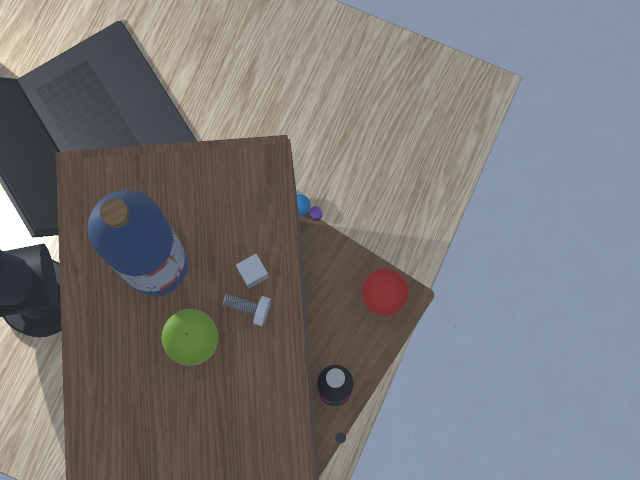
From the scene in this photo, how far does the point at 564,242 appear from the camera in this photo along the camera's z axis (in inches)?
110.93

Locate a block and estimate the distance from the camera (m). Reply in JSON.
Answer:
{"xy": [252, 271], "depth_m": 1.525}

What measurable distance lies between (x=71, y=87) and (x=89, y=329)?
2.500ft

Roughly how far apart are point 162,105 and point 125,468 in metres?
0.855

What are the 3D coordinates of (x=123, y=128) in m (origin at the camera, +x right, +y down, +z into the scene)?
(-0.365, -0.207, 2.152)

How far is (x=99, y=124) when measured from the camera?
2153 millimetres

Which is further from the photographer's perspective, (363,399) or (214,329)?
(363,399)

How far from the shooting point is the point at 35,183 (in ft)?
6.612

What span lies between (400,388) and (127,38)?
1076mm

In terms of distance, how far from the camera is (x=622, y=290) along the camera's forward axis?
109.93 inches

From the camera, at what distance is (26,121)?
83.14 inches

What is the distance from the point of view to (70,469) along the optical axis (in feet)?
4.940

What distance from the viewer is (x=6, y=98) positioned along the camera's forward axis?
210.4cm

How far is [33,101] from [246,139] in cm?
72.7

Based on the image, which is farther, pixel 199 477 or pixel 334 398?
pixel 334 398

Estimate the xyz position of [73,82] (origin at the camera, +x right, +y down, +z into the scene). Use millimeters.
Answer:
(-462, -295, 2171)

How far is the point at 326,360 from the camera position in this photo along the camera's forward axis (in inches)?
81.62

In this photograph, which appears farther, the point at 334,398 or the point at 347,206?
the point at 347,206
